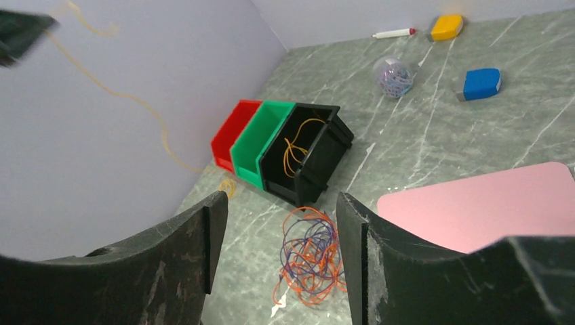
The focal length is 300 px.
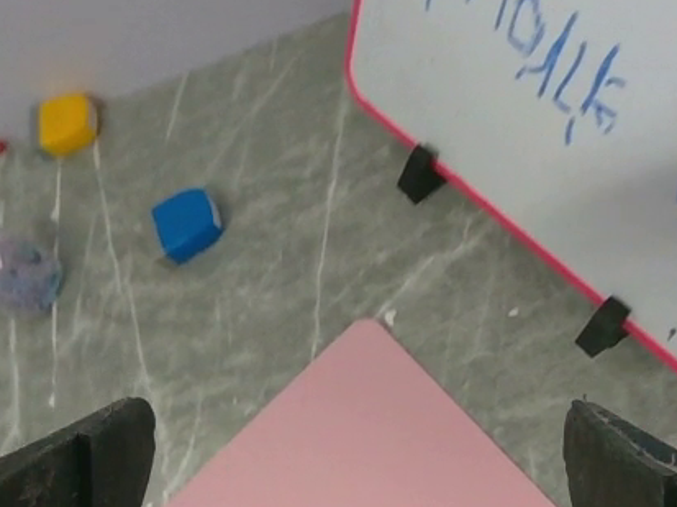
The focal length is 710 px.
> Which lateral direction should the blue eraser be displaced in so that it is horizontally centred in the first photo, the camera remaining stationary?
Left
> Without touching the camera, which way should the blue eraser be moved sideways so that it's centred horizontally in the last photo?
Right
